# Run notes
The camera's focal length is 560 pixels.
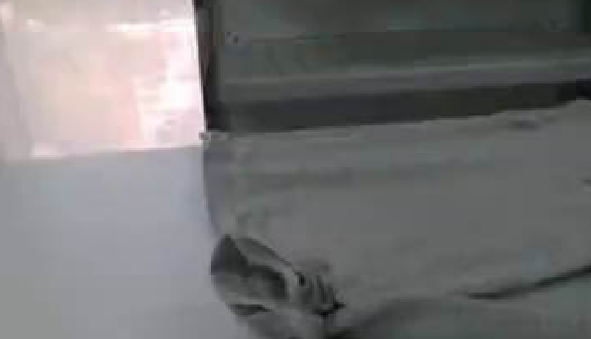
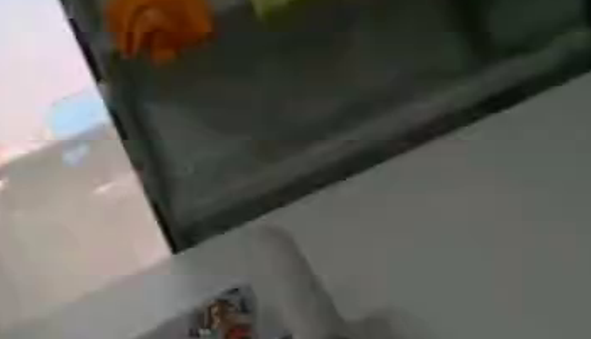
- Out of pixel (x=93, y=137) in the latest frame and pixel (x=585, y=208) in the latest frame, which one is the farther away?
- It's pixel (x=93, y=137) in the latest frame.
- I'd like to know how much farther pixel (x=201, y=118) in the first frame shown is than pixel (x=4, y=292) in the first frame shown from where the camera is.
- Depth difference is 52.9 in.
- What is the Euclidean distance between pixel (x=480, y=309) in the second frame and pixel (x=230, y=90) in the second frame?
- That's roughly 49.0 in.
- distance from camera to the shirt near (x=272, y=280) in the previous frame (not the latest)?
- Roughly 10.4 in from the viewpoint.
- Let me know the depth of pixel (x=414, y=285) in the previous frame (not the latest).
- Looks like 10.4 in.
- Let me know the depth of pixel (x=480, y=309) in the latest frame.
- Pixel (x=480, y=309) in the latest frame sits about 10.7 in away.
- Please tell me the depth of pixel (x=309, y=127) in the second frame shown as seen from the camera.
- Close to 54.9 in.
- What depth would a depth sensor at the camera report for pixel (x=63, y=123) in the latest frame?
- Pixel (x=63, y=123) in the latest frame sits about 63.0 in away.
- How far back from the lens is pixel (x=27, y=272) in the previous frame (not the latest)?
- Looks like 11.5 in.
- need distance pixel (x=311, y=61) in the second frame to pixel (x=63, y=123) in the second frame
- Around 28.9 in, point to point.
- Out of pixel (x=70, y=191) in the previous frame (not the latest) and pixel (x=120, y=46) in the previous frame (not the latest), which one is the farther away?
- Pixel (x=120, y=46) in the previous frame (not the latest) lies farther out.
